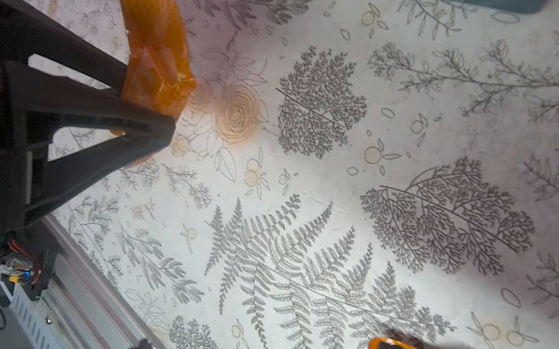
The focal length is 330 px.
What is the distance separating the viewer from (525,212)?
0.508 feet

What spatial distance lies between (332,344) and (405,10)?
18.0 cm

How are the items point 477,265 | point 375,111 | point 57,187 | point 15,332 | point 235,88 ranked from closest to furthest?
point 57,187 → point 477,265 → point 375,111 → point 235,88 → point 15,332

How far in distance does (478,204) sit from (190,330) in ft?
0.680

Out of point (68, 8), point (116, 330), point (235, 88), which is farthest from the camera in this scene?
point (68, 8)

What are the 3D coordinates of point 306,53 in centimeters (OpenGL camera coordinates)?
(1.6, 7.1, -21.0)

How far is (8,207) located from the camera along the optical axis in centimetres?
11.0

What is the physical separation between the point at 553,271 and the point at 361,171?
3.66 inches

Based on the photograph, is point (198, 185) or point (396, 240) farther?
point (198, 185)

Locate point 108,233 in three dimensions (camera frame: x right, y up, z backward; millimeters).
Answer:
(-160, -51, -296)

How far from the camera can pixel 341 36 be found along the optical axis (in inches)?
7.86

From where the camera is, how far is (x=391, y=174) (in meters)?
0.183

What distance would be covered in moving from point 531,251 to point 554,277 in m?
0.012

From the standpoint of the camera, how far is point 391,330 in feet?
0.586

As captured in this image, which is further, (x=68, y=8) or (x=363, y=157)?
(x=68, y=8)

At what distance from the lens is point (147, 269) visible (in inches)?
10.61

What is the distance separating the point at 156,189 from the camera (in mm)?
267

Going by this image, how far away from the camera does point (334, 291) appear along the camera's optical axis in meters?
0.194

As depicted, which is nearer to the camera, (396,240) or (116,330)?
(396,240)

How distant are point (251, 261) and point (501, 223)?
14.2 centimetres

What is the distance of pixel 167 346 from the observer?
0.841ft

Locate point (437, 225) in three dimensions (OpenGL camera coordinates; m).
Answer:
(0.079, -0.024, -0.171)

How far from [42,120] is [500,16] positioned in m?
0.201
